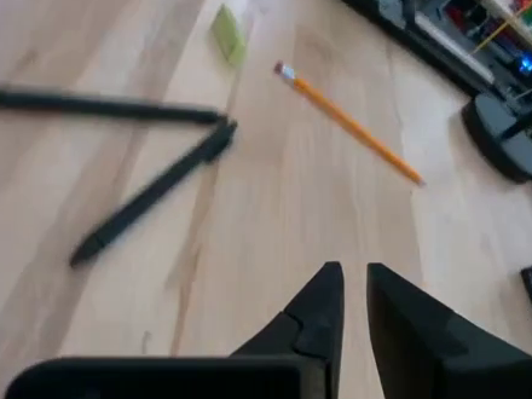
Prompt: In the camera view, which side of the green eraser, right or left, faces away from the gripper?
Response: left

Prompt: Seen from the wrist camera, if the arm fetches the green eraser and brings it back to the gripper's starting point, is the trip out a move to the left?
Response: yes

